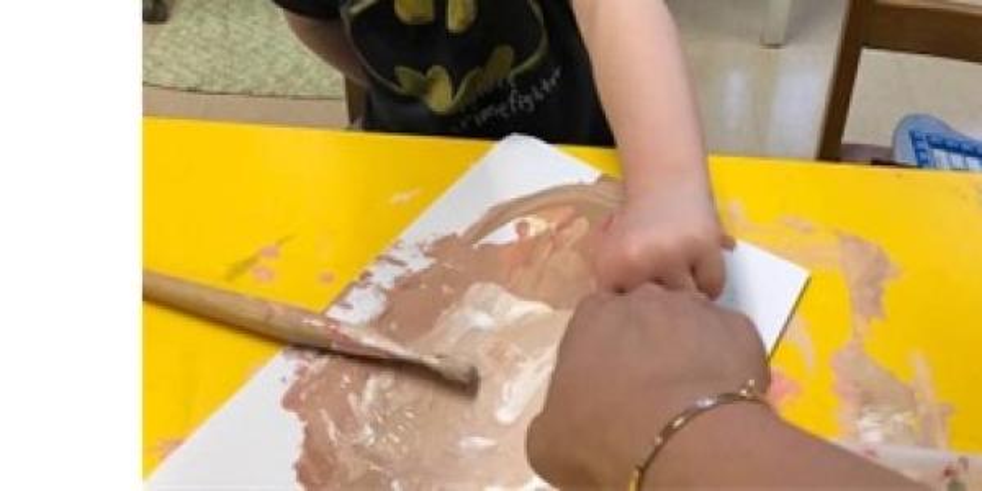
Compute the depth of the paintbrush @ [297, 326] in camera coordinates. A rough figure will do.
The camera is 93 centimetres from the paintbrush @ [297, 326].
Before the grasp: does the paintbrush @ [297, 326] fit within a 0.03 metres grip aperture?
yep
